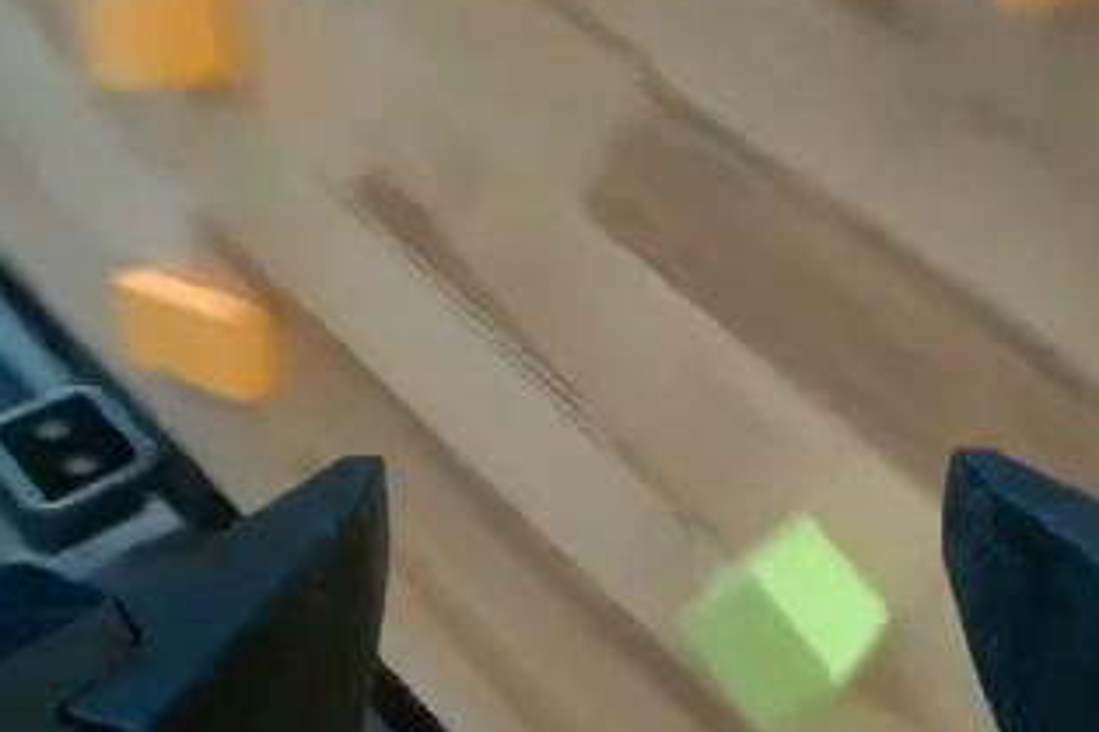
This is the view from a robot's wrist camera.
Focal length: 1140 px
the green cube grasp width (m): 0.044
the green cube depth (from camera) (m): 0.247
